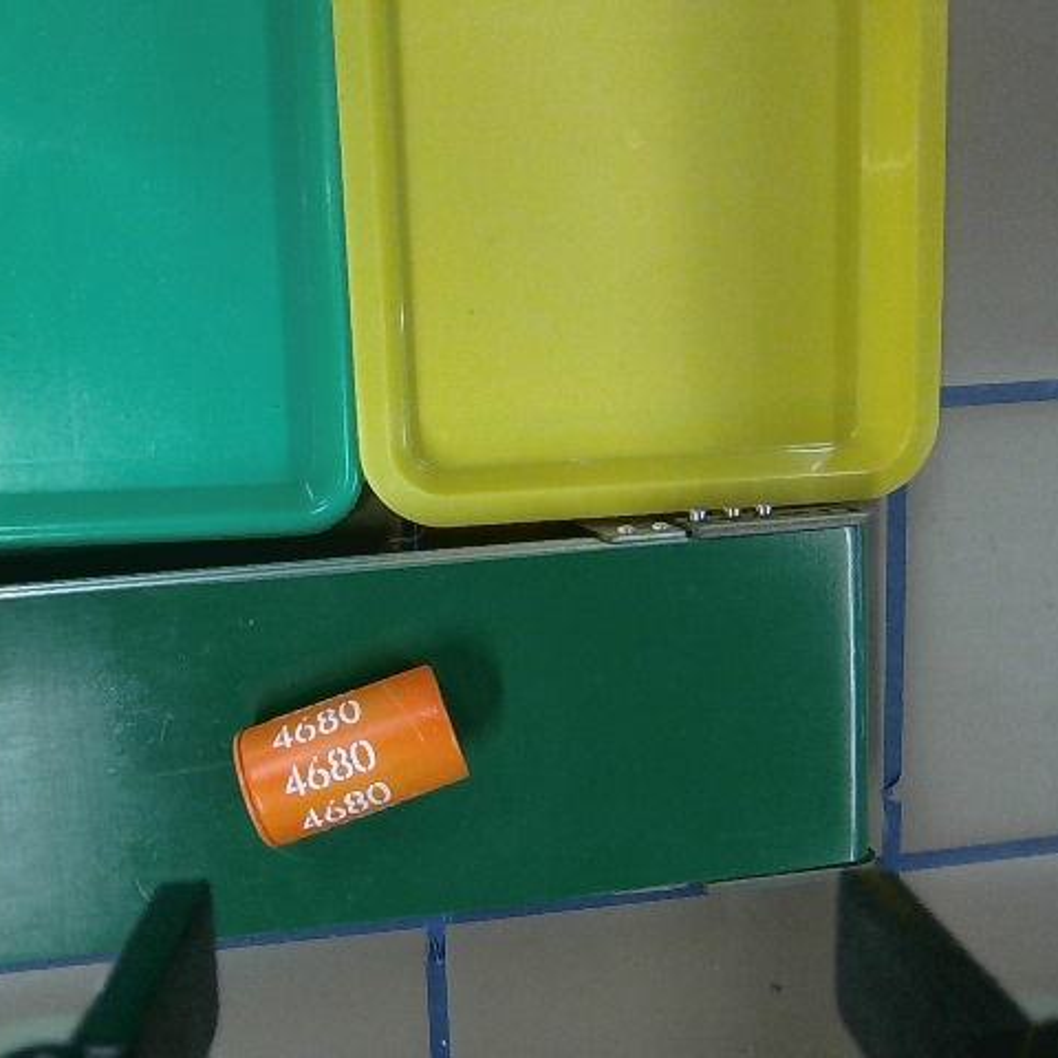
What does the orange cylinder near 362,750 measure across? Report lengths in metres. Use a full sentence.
The orange cylinder near 362,750 is roughly 0.045 m across.
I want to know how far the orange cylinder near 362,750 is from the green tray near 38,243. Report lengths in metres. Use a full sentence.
The Euclidean distance from the orange cylinder near 362,750 to the green tray near 38,243 measures 0.254 m.
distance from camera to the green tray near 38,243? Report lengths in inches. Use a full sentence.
The estimated depth of the green tray near 38,243 from the camera is 17.1 in.
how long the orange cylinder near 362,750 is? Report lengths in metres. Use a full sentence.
Lengthwise, the orange cylinder near 362,750 comes in at around 0.081 m.
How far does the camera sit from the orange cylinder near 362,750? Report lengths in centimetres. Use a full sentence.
The orange cylinder near 362,750 lies at roughly 38.5 cm from the camera.
